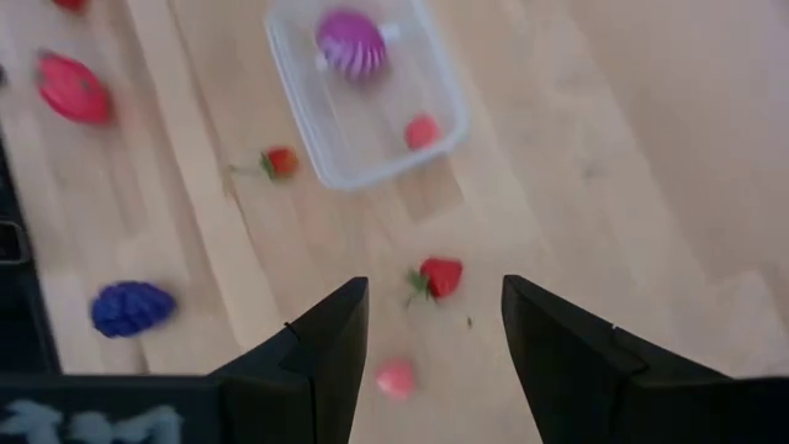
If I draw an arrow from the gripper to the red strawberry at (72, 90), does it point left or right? left
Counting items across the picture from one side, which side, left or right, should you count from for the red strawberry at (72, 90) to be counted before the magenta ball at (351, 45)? left
